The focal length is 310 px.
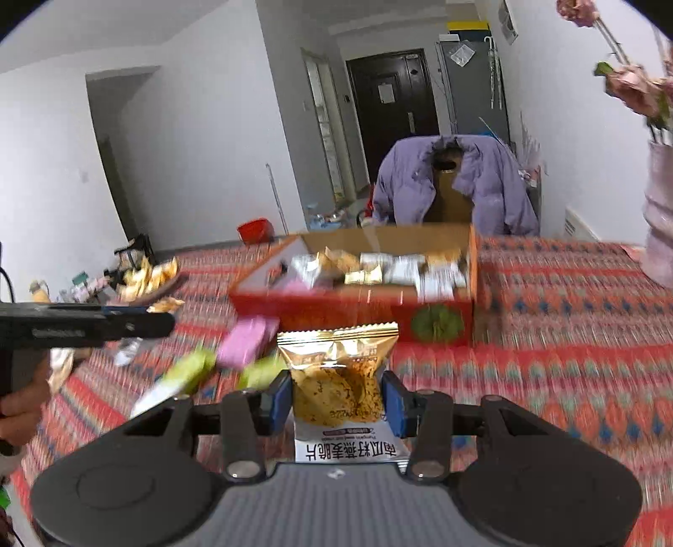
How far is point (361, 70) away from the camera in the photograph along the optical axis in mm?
3700

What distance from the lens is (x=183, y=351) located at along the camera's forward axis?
0.438 metres

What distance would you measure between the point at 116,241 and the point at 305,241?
2.698 meters

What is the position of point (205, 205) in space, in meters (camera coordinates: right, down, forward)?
(-1.501, -1.116, 3.208)

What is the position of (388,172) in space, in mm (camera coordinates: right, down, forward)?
(208, -539, 1194)

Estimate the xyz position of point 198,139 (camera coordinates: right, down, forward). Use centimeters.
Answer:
(-148.5, -174.2, 275.6)

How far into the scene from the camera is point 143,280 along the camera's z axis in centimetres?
66.1

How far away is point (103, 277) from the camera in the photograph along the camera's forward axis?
2032 millimetres

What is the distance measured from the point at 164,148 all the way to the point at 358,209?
8.273 ft

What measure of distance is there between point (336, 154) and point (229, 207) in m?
1.585

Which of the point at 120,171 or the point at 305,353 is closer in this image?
the point at 305,353

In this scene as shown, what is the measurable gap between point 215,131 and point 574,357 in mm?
3342

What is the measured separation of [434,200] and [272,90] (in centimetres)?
211.6

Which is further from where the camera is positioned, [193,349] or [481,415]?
[193,349]

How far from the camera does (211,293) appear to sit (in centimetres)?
59.5

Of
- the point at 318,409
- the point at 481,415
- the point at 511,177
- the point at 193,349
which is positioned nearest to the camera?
the point at 481,415

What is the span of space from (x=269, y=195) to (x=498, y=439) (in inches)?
123.36

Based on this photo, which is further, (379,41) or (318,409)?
(379,41)

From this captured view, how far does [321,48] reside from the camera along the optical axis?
3040 mm

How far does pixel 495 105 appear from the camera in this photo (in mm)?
2124

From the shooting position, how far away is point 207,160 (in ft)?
9.424

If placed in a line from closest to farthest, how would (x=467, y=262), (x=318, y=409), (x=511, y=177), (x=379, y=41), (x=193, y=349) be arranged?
(x=318, y=409) → (x=193, y=349) → (x=467, y=262) → (x=511, y=177) → (x=379, y=41)

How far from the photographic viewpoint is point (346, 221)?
10.598 ft
